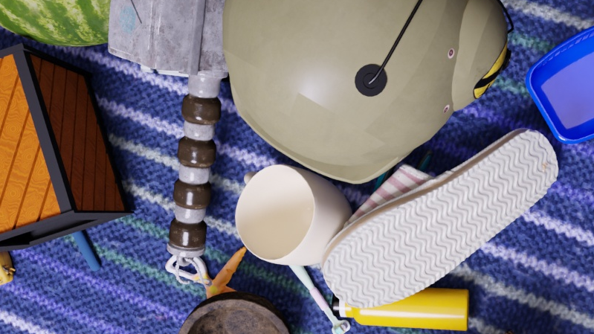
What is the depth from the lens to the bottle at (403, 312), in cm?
72.4
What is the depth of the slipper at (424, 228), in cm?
69.2
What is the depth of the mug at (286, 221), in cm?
71.1
